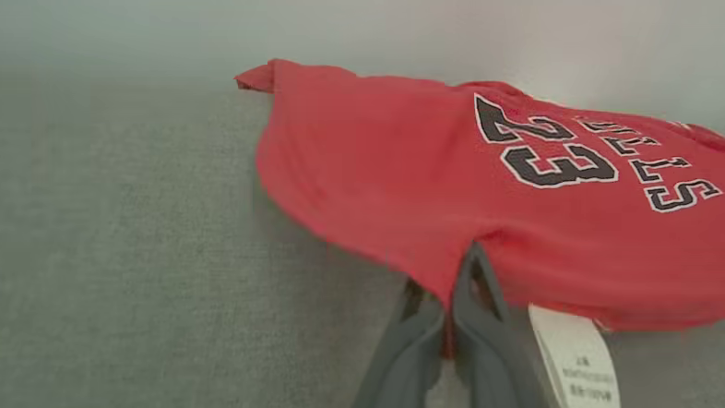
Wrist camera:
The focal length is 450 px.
Which of the spot at pixel x=55, y=80 or the spot at pixel x=648, y=241 is the shorter distance from the camera? Reply in plain English. -> Of the two, the spot at pixel x=55, y=80 and the spot at pixel x=648, y=241, the one nearest the camera is the spot at pixel x=648, y=241.
depth from camera for the spot at pixel x=400, y=43
(in centimeters) Reply in plain English. -> The spot at pixel x=400, y=43 is at a depth of 39.1 cm.
What's the z-distance of the spot at pixel x=481, y=175 from the camera (centimeters)? Reply in plain English. -> From where the picture was taken, the spot at pixel x=481, y=175 is about 22.0 cm away.
For the log: distance between the spot at pixel x=400, y=43 and the spot at pixel x=41, y=364 (centimeters)? Reply in plain English. -> The estimated distance from the spot at pixel x=41, y=364 to the spot at pixel x=400, y=43 is 33.1 cm.
